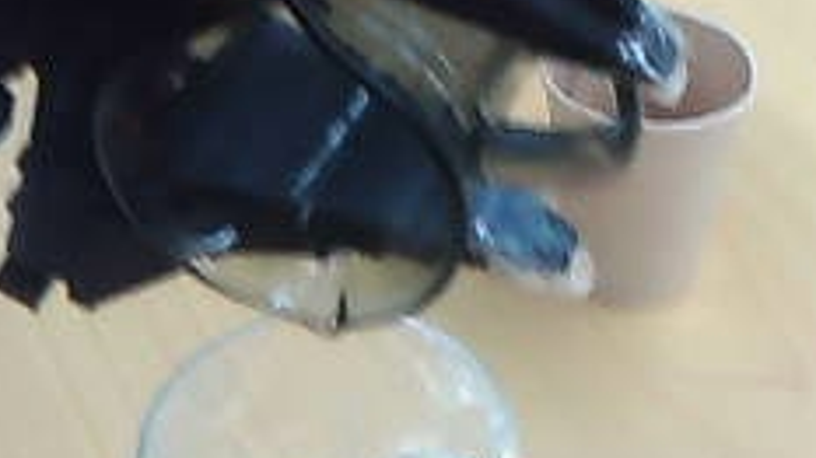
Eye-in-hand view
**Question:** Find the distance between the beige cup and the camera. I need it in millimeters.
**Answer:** Around 553 millimeters.

